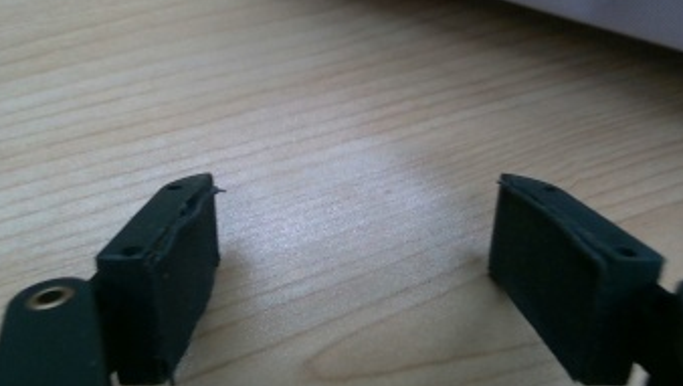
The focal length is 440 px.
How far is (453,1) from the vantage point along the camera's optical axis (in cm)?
15.6

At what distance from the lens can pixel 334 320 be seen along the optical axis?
0.340 feet

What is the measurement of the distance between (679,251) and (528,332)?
0.152ft

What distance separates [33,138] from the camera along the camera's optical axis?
0.403 feet

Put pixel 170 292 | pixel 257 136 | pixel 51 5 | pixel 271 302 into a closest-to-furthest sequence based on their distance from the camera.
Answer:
1. pixel 170 292
2. pixel 271 302
3. pixel 257 136
4. pixel 51 5

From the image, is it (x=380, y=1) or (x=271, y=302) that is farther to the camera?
(x=380, y=1)

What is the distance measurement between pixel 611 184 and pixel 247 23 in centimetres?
12.2

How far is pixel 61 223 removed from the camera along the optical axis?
0.365 ft

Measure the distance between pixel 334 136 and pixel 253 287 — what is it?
0.160 ft

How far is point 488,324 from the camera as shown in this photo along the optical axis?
0.105 m

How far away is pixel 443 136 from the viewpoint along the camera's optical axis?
12.9 centimetres

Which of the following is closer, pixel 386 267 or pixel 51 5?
pixel 386 267

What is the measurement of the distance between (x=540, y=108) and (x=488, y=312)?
66 millimetres

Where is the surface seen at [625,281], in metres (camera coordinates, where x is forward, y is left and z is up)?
(0.065, -0.040, -0.013)

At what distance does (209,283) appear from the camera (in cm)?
9.7

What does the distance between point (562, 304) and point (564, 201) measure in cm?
1.9

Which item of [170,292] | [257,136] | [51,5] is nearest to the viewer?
[170,292]

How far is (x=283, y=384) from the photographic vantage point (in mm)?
97

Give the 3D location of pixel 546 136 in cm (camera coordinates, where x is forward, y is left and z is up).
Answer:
(13.0, -5.9, 1.6)

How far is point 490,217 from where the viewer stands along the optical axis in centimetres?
11.8

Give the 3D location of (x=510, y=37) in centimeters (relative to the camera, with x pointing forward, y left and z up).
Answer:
(14.9, -5.6, 5.2)

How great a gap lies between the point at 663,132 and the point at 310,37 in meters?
0.111

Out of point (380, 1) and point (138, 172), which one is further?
point (380, 1)
